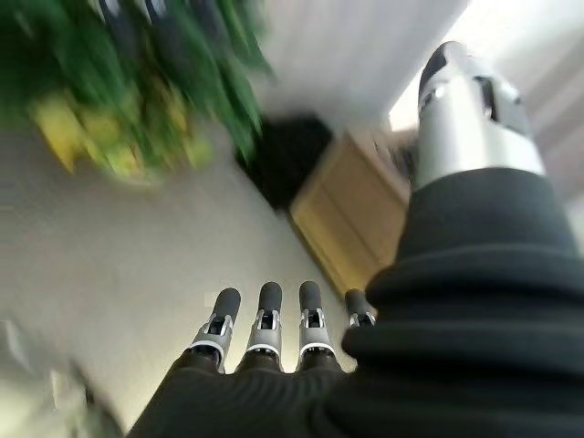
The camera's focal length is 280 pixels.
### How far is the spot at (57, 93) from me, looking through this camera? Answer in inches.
About 16.3 inches from the camera.

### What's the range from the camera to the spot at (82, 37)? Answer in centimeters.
I'd say 36.1 centimeters.

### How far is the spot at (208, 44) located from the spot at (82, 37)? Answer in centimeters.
16.0 centimeters

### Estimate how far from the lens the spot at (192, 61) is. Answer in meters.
About 0.431 meters from the camera.

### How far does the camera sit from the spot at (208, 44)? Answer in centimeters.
Its depth is about 42.0 centimeters.

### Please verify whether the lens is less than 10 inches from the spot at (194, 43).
no

